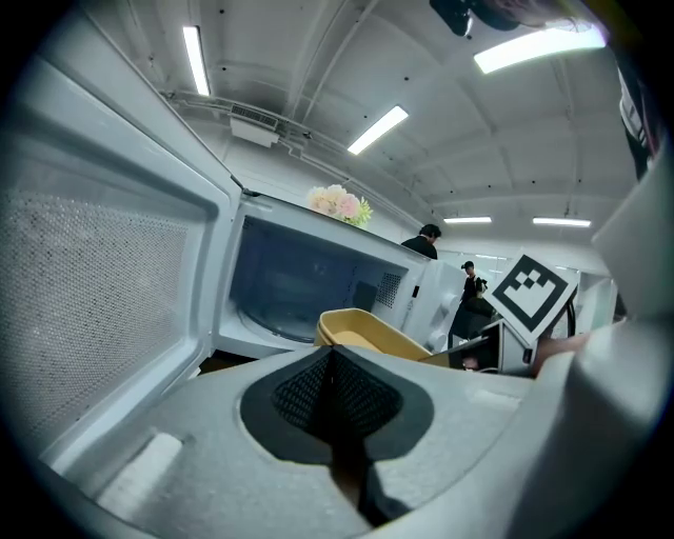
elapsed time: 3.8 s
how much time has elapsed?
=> 3.8 s
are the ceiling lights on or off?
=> They're on.
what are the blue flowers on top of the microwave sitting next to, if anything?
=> The flowers on the microwave are pale pink and cream, not blue, with some greenery beside them.
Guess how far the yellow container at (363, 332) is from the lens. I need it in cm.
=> 22.8 centimetres
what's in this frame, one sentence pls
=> A wide-angle gripper view of a white microwave with a yellow container in front of it, flowers on top, and people in the background of a white room.
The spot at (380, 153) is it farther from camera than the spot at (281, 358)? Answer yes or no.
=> Yes
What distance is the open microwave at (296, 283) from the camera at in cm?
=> 46.6 centimetres
